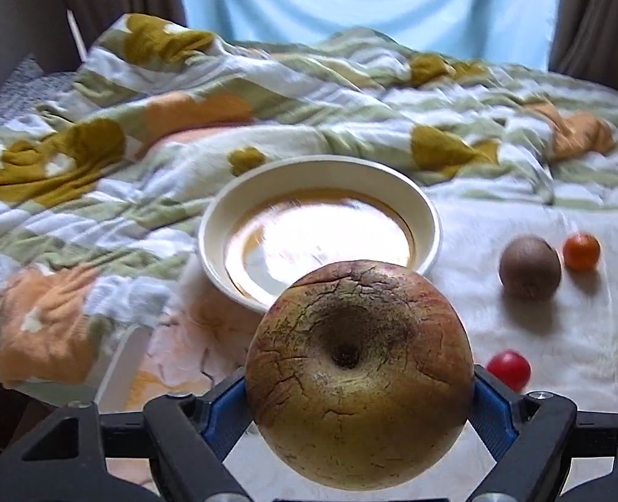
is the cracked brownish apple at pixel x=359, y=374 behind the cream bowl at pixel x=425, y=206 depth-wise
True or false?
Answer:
false
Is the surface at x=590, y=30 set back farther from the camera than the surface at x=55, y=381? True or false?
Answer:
true
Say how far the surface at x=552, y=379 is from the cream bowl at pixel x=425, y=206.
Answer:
17.5 centimeters
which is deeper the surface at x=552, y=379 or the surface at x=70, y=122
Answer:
the surface at x=70, y=122
